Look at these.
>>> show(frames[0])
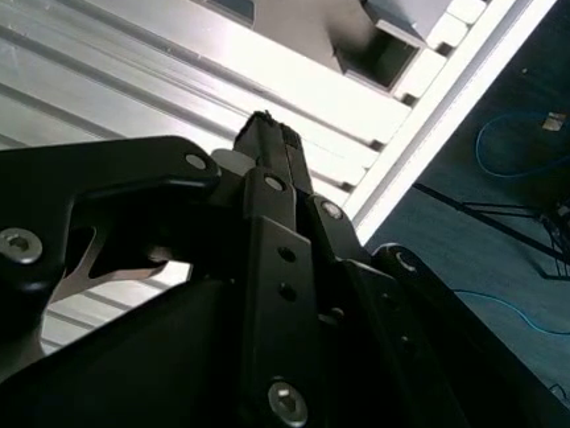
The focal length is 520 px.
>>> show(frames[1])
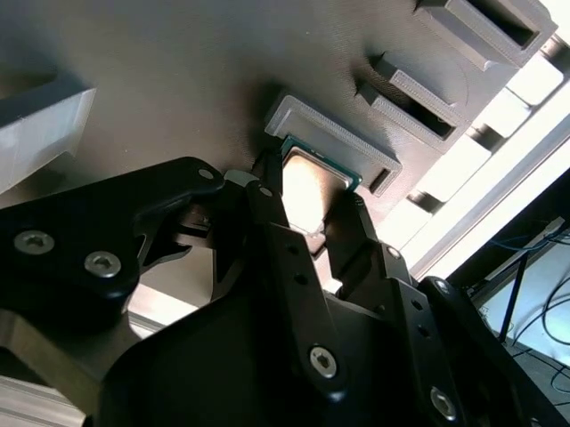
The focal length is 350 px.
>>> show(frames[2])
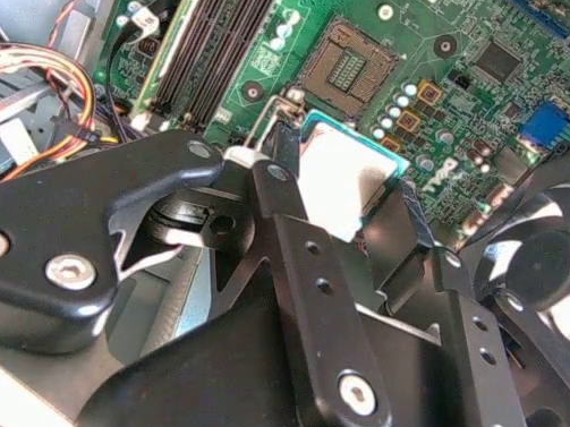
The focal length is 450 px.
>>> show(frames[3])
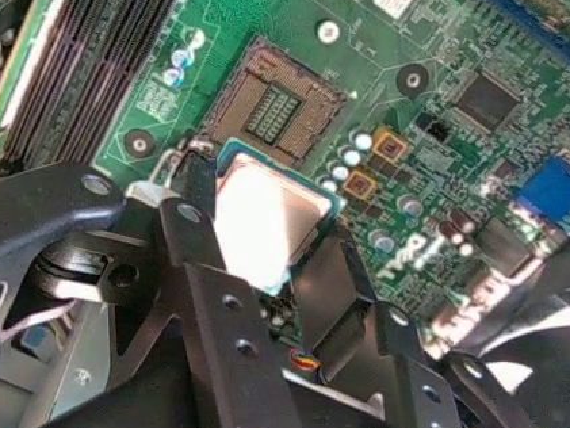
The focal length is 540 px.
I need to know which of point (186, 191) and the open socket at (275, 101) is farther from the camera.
The open socket at (275, 101)
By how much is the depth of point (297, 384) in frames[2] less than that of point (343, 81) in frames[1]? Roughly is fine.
0.08 m
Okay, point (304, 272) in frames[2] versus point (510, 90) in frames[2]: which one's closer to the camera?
Point (304, 272) in frames[2]
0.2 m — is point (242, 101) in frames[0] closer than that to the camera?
No
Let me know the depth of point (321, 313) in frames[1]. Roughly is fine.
0.08 m
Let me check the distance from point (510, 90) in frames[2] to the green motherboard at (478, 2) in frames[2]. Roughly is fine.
0.05 m
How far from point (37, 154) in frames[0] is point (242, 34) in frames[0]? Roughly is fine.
0.26 m
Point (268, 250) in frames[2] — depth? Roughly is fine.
0.09 m
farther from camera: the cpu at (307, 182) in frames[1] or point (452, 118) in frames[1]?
The cpu at (307, 182) in frames[1]
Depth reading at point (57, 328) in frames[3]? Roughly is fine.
0.23 m
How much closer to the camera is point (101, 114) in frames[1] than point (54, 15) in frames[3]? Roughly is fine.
0.02 m
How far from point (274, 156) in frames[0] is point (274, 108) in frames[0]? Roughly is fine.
0.23 m
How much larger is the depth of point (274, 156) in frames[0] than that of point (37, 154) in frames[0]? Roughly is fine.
0.05 m
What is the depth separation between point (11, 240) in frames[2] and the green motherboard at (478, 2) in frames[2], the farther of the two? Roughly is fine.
0.15 m
